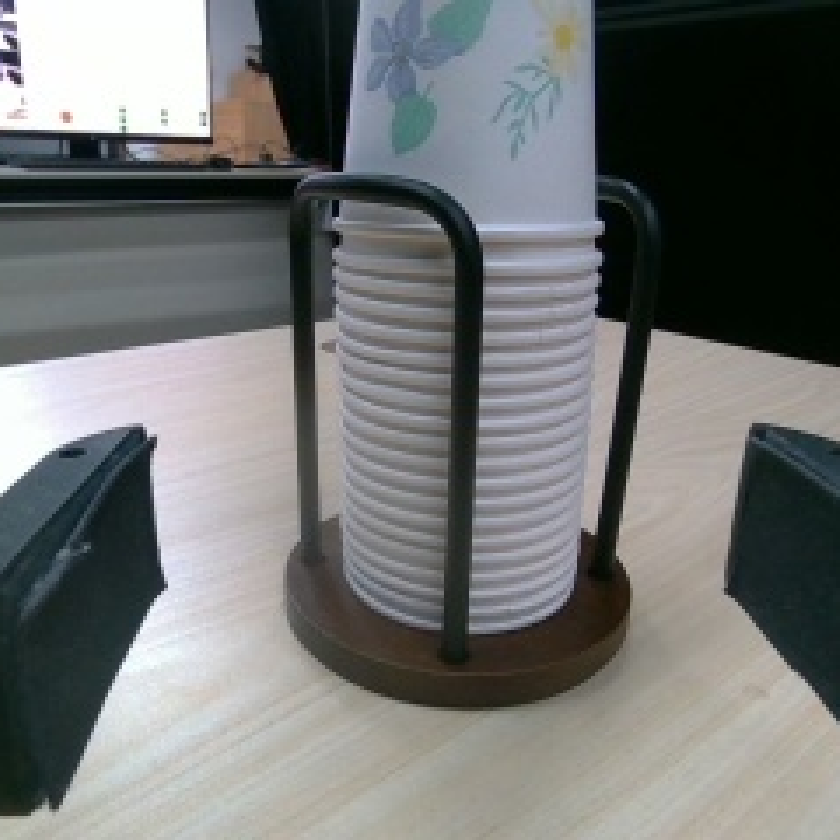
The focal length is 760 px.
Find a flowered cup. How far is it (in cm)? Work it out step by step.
Pixel: (474, 75)
Opposite edges: (351, 113), (593, 113)
Span in pixels = 593 - 351 = 242 px
Real span ≈ 5.8 cm
Depth = focal length × real span / span in pixels = 760 × 5.8 / 242 = 18.2 cm
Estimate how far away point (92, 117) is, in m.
1.75
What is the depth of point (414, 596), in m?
0.21
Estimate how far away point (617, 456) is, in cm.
22.1
